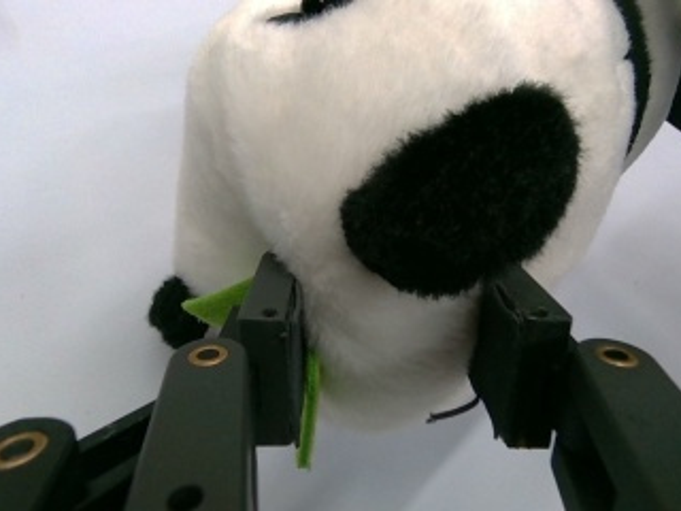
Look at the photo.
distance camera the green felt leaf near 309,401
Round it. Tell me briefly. Looks like 0.09m.
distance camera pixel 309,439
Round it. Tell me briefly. Looks like 0.09m.
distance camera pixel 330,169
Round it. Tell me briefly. Looks like 0.10m.
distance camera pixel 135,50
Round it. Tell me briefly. Looks like 0.24m.
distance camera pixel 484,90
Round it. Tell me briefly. Looks like 0.09m.
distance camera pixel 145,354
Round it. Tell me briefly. Looks like 0.15m.
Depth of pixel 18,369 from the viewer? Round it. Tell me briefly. Roughly 0.14m from the viewpoint.
